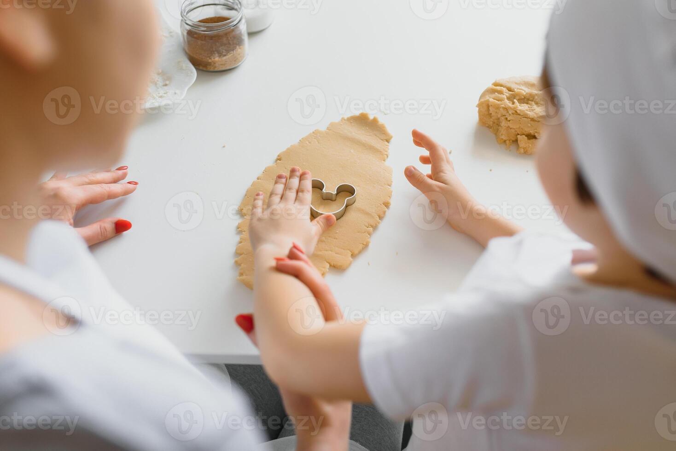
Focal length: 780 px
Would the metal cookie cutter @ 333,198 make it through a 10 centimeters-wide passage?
Yes
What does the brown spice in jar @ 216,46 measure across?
7.3 centimeters
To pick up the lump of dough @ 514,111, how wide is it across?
8.7 centimeters
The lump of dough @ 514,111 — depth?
86.0 centimeters
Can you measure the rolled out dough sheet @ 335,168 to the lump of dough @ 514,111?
20.6 centimeters
